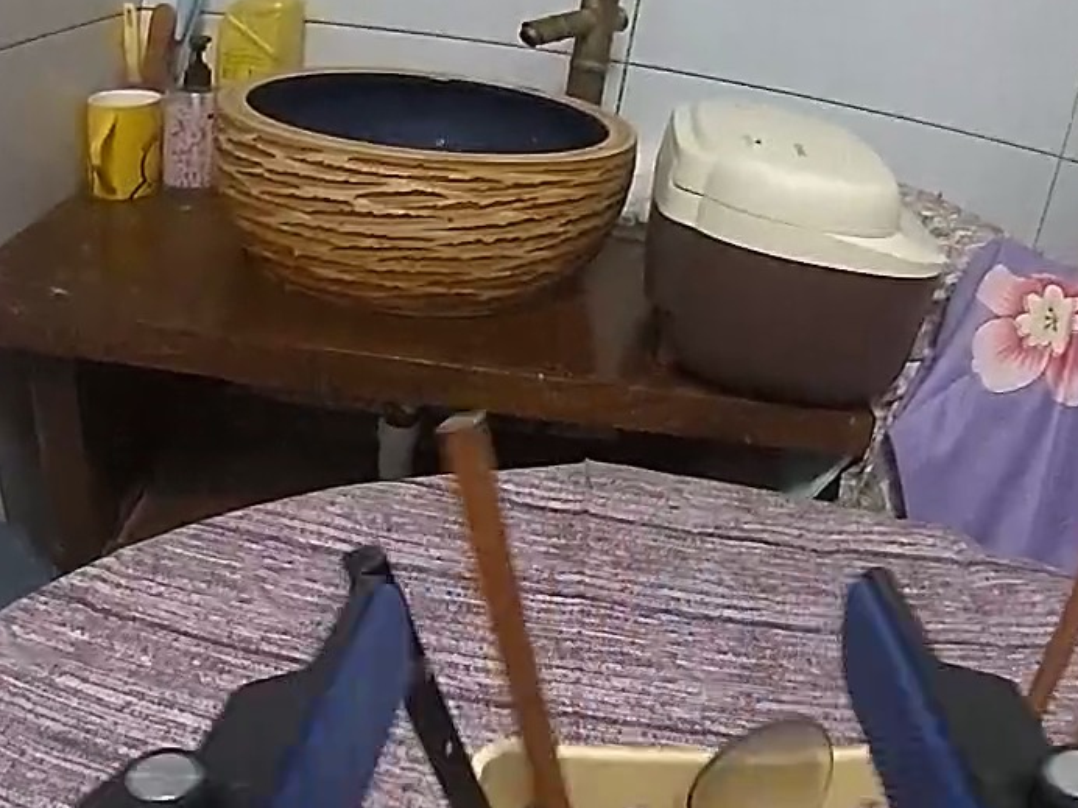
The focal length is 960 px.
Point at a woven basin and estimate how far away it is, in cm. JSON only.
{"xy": [424, 189], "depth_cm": 68.7}
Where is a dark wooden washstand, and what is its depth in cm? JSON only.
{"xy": [310, 327], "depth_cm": 72.2}
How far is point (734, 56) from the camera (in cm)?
109.8
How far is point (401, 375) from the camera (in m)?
0.70
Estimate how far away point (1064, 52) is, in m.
1.12
